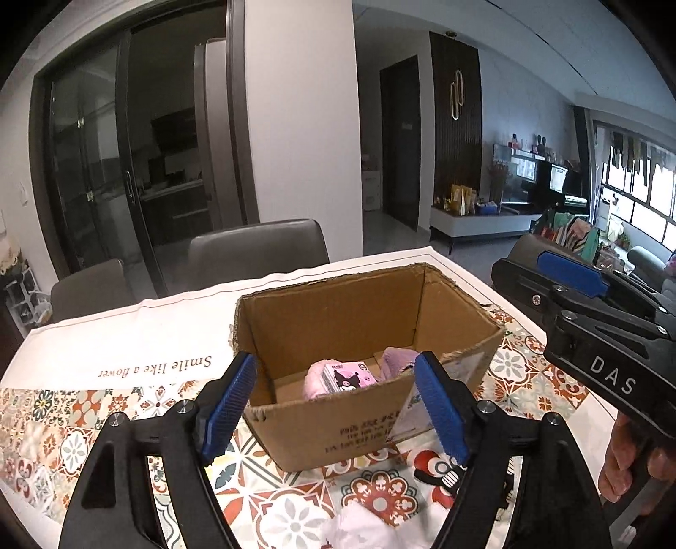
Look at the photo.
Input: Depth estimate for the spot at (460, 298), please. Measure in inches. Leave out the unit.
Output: 10.1
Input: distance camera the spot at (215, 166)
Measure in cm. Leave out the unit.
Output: 128.0
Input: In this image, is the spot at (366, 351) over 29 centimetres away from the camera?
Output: yep
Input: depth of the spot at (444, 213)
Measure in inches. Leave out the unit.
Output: 86.9
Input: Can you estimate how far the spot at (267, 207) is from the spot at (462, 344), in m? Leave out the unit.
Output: 1.264
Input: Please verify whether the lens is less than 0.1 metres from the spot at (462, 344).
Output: nope
